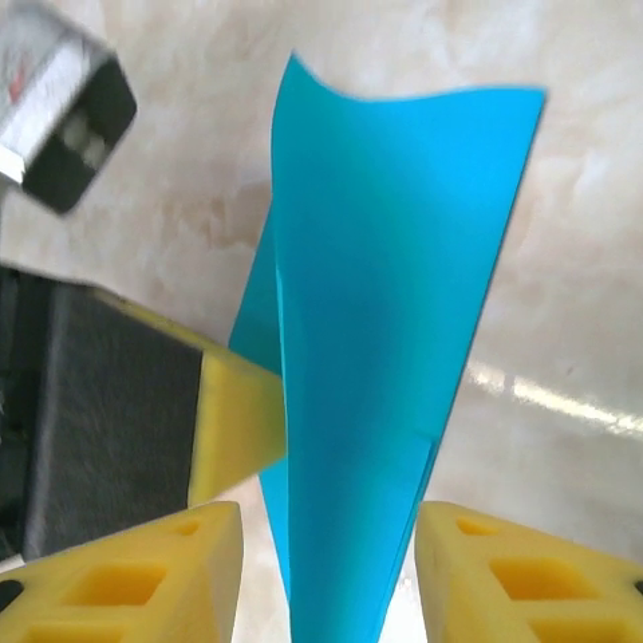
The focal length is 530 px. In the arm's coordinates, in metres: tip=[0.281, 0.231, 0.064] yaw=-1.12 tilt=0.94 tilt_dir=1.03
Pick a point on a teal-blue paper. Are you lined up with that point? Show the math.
Teal-blue paper: pixel (394, 190)
Where the gripper would land if it went straight down: (458, 511)
Gap right in the image ~ -0.012 m
Gap up in the image ~ 0.096 m
Image right, in the arm's axes = (cos(yaw), sin(yaw)) = (cos(-1.12), sin(-1.12)) = (0.436, -0.900)
Image up, in the arm's axes = (-sin(yaw), cos(yaw)) = (0.900, 0.436)
Move = gap right * image right + gap up * image up = -0.012 * (0.436, -0.900) + 0.096 * (0.900, 0.436) = (0.081, 0.053) m
Target = tip + move = (0.281, 0.231) + (0.081, 0.053) = (0.362, 0.284) m
Length of the move = sqrt(0.081**2 + 0.053**2) = 0.097 m
Lined up (within 0.02 m)? 0.097 >= 0.02, so no
